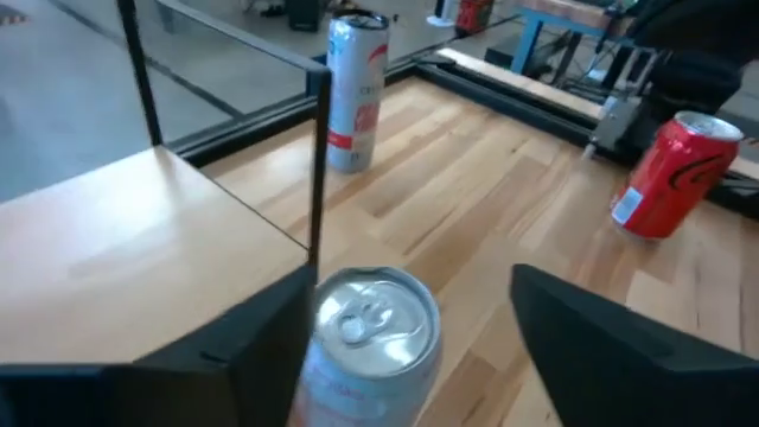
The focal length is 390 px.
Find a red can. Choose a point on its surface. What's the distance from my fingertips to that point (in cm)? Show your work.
Where the fingertips would meet: pixel (417, 284), depth: about 11.0 cm
Red can: pixel (683, 165), depth: about 34.7 cm
Forward = object depth - fingertip depth = 34.7 - 11.0 = 23.7 cm
Right of the fingertips: about 26.5 cm
Down from the fingertips: about -6.6 cm
Distance = sqrt(forward^2 + right^2 + down^2) = sqrt(23.7^2 + 26.5^2 + (-6.6)^2) = 36.2 cm
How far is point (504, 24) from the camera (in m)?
3.888
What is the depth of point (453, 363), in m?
0.277
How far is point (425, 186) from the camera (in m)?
0.431
